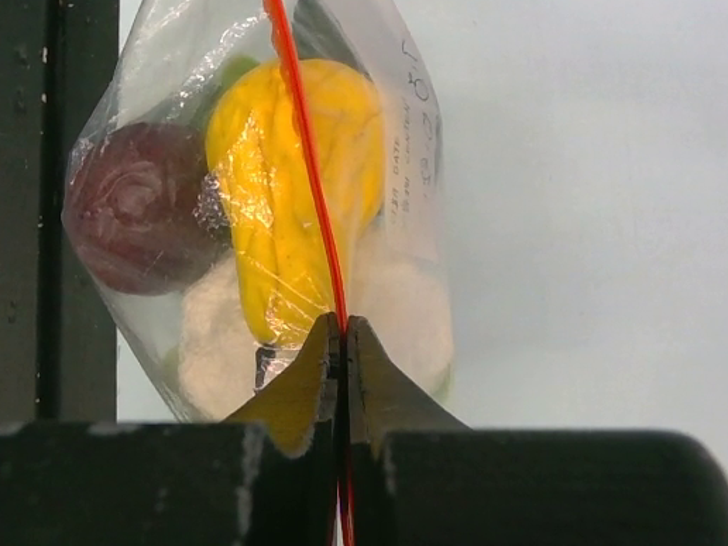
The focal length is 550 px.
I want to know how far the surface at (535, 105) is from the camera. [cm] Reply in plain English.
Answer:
From the lens, the surface at (535, 105) is about 41.4 cm away.
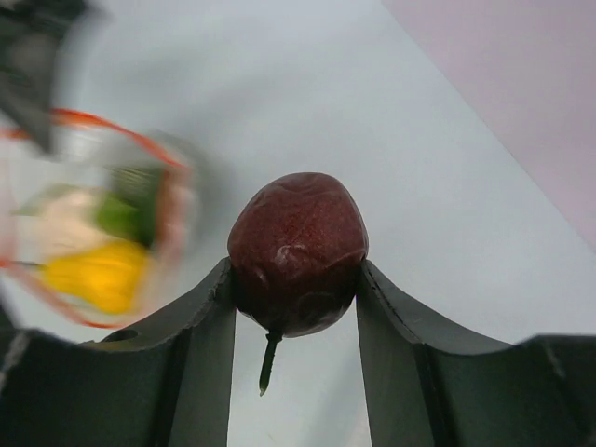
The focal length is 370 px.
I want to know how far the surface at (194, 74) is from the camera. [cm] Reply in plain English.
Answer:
From the lens, the surface at (194, 74) is about 53.4 cm away.
